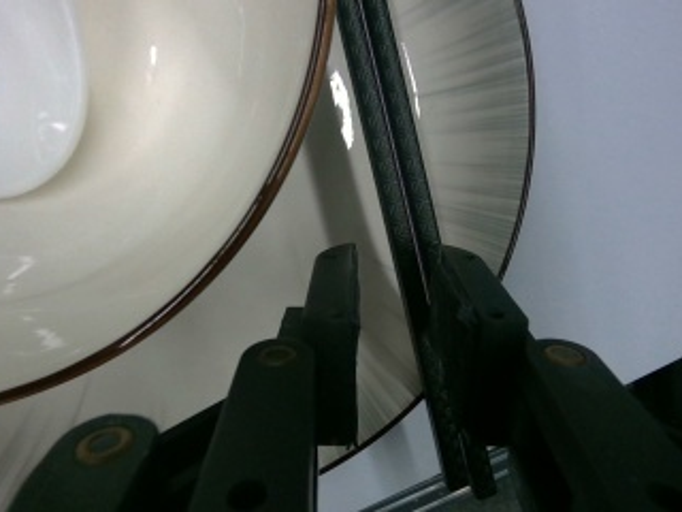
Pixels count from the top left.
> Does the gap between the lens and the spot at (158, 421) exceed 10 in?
no
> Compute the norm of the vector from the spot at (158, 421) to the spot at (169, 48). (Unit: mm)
I get 95 mm.
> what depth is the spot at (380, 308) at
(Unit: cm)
I'd say 12.6 cm.
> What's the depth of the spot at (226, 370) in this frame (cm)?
The spot at (226, 370) sits about 13.1 cm away.
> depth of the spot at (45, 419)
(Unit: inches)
Somewhere near 4.7 in.
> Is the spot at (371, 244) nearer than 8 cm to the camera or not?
no
